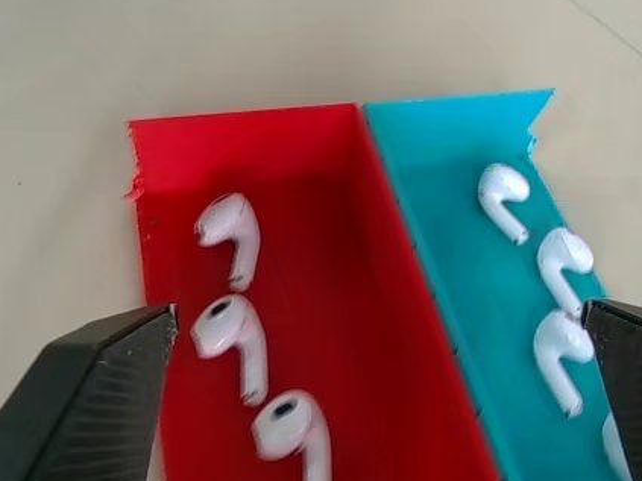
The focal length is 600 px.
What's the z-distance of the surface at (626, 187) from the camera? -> ~25.5 cm
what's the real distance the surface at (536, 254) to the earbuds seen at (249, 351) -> ~11.5 cm
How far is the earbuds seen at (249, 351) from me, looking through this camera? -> ~18.1 cm
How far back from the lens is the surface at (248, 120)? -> ~20.4 cm
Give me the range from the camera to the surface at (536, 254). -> ~22.3 cm
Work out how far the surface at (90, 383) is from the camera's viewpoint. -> ~7.0 cm
